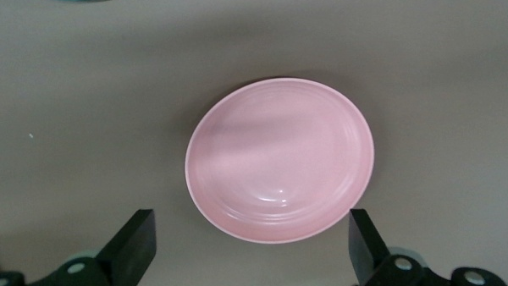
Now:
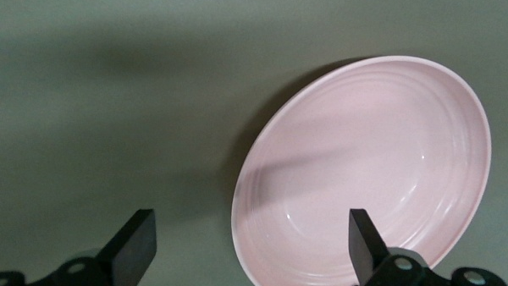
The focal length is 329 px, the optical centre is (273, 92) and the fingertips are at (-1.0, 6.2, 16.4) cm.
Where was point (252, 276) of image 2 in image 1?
[203, 211]
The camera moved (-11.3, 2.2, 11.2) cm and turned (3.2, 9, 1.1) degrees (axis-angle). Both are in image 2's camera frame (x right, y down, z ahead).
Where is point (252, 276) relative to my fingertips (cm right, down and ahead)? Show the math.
In image 1: (203, 211)
Lens distortion: small
With the camera's turn undone = (203, 211) rotated by (-3.2, -9, -1.1) degrees = (147, 241)
Parallax in x = 147 - 252 = -105 px
Pixels from centre = 147 - 273 = -126 px
Depth = (focal length * move right - pixels from centre * move ahead) / parallax = (329 * (-11.3) - (-126) * 11.2) / (-105) = (-3717.7 - (-1411.2)) / (-105) = -2306.5 / (-105) = 22.0 cm
Right of the camera = (x - centre x) * depth / focal length = (252 - 273) * 22.0 / 329 = -1.4 cm
Down from the camera = (y - centre y) * depth / focal length = (276 - 92) * 22.0 / 329 = 12.3 cm
From the fingertips = (right, down, depth) - fingertips = (-1.4, 12.3, 22.0) - (-1.0, 6.2, 16.4) = (-0.4, 6.1, 5.6) cm
Would the fingertips close on that exact spot? no
